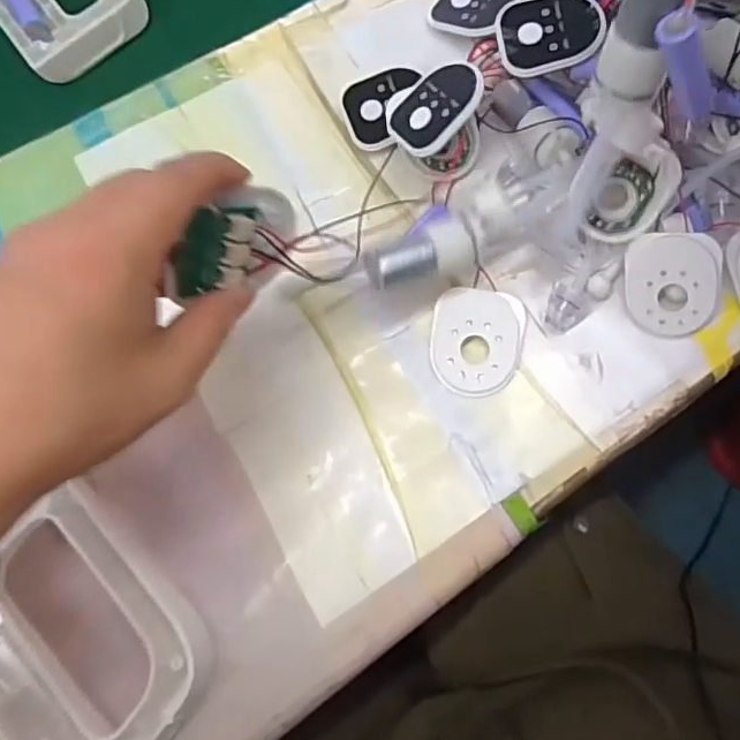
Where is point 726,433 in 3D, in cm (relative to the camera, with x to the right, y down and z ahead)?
(56.1, 10.0, 97.2)

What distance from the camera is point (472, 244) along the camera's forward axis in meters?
0.314

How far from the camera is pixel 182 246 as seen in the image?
242mm

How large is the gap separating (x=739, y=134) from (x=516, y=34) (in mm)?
132

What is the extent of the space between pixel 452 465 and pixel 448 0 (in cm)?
29.0

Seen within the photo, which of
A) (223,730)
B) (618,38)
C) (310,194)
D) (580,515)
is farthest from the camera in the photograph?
(580,515)

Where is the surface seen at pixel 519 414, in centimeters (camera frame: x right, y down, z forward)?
(8.1, 2.2, 34.4)

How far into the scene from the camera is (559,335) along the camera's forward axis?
0.346m

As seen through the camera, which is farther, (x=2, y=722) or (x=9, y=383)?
(x=2, y=722)

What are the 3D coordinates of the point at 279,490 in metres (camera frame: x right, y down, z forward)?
(-0.042, 0.057, 0.352)

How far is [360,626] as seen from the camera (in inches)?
13.20

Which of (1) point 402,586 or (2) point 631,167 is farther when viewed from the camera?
(1) point 402,586

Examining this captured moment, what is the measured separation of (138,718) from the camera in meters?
0.314

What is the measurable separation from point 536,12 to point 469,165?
0.308 ft

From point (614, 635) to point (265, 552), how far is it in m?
0.236

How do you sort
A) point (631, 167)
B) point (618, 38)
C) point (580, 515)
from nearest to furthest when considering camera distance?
point (618, 38) < point (631, 167) < point (580, 515)

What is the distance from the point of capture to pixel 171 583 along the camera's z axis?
13.41 inches

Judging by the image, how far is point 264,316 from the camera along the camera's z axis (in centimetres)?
36.7

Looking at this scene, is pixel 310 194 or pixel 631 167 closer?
pixel 631 167

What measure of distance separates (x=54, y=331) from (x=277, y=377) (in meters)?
0.174

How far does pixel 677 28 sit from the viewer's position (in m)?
0.199

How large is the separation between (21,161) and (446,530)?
32.6 cm

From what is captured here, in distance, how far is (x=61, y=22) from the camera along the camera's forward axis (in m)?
0.429
